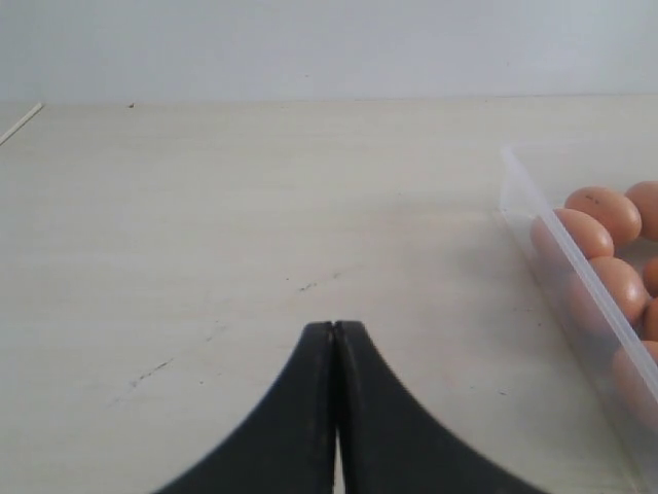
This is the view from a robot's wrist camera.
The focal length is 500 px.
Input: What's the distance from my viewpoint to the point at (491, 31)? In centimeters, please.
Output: 62.3cm
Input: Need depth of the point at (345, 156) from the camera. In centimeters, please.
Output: 53.8cm
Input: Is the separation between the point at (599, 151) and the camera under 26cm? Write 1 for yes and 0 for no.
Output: 0
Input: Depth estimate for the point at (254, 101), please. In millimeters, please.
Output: 661mm
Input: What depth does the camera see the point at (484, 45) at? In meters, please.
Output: 0.632m
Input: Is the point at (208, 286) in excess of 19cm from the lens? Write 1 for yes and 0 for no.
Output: 1
